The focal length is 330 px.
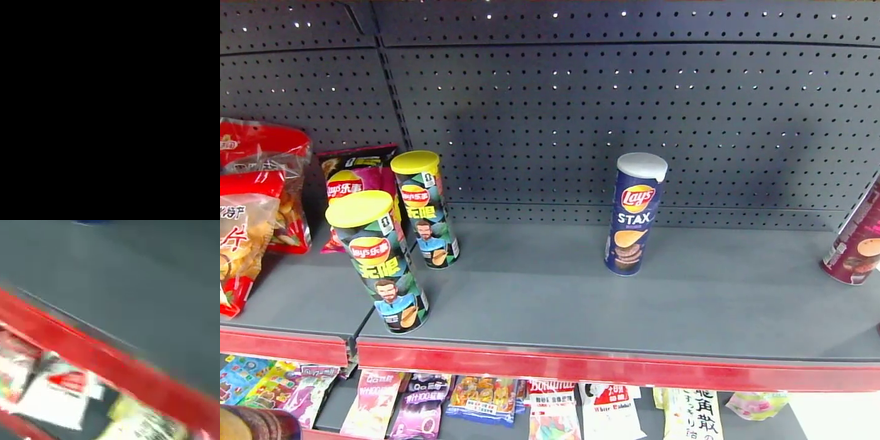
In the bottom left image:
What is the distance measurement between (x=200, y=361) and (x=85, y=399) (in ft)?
1.377

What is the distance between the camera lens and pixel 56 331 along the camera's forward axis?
0.334 metres

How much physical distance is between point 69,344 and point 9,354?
1.460ft

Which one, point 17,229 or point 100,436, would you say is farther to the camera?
point 100,436

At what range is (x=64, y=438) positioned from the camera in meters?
0.680

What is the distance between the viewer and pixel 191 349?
13.02 inches

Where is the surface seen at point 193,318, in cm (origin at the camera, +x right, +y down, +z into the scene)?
(8.8, -1.3, 35.8)

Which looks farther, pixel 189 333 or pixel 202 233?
pixel 202 233

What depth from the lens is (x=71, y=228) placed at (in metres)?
0.433

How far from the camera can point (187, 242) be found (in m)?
0.441

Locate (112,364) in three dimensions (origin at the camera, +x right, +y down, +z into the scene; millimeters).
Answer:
(3, 33, 320)

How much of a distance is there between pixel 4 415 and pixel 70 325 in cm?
46.8

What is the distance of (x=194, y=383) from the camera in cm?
30.7

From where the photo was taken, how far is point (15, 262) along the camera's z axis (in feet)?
1.244

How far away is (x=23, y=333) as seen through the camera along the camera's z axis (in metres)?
0.353

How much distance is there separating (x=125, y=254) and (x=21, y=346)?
41.6cm

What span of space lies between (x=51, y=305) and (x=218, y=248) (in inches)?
9.42

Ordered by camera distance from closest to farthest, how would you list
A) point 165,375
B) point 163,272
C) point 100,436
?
point 165,375, point 163,272, point 100,436

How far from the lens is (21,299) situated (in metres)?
0.344

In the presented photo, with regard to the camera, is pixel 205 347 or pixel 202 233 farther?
pixel 202 233

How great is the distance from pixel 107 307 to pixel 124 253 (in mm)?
94

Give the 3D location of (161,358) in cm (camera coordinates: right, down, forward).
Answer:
(4.8, 2.7, 31.9)

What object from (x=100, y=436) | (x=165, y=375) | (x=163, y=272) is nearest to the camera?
(x=165, y=375)
